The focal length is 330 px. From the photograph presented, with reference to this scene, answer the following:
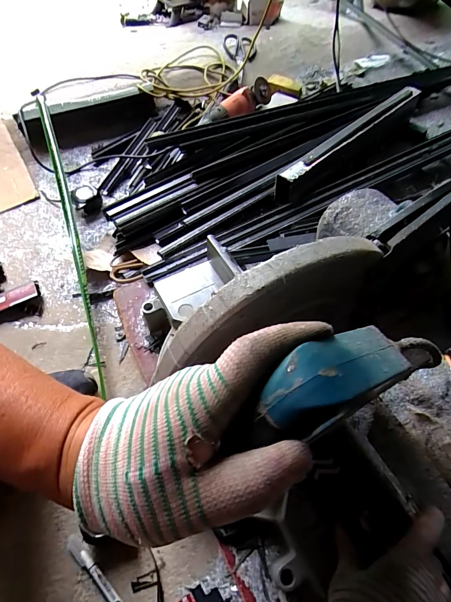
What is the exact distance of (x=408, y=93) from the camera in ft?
2.88

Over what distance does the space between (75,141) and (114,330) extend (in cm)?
64.7

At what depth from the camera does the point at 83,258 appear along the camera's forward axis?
2.386 ft

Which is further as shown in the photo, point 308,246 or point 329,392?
point 308,246

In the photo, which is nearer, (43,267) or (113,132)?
(43,267)

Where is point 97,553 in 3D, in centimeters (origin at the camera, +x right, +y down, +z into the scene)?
(-18.0, 35.5, 46.8)

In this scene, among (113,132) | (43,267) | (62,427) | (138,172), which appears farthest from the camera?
(113,132)

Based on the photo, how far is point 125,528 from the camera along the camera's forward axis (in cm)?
16.1

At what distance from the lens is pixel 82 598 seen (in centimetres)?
44.7

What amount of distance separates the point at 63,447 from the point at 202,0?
5.505ft

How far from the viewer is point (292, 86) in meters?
1.05

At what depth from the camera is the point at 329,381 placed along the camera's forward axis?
0.16m

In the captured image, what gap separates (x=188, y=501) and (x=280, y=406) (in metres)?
0.06

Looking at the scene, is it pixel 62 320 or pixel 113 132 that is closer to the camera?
pixel 62 320

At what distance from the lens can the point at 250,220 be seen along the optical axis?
0.73m

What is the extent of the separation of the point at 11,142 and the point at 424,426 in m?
1.17

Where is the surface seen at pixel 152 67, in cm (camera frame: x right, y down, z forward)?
(-23.0, -73.3, 104.4)

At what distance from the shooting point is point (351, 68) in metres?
1.13

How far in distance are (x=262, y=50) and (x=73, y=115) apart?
65.1 centimetres

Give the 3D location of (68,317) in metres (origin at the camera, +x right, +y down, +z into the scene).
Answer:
(-0.317, 0.034, 0.672)

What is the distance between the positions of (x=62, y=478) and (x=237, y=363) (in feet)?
0.37

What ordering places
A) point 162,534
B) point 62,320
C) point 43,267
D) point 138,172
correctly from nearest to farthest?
point 162,534, point 62,320, point 43,267, point 138,172

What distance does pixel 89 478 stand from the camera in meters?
0.17
